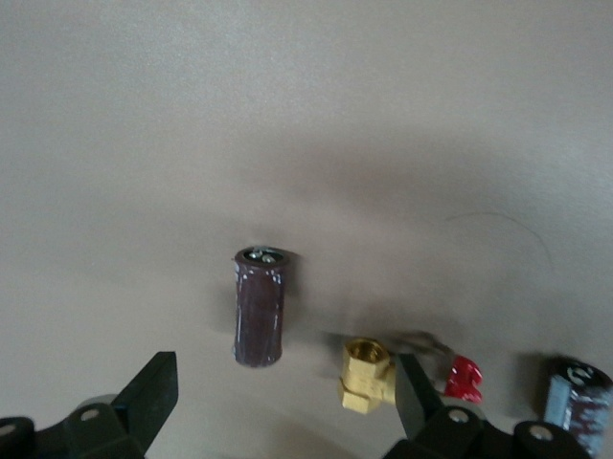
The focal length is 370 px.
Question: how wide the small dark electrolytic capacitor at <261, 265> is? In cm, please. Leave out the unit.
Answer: 2.4

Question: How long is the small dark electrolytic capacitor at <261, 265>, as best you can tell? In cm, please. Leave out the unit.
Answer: 6.6

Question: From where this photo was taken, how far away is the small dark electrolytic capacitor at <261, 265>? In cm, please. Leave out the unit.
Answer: 19.0

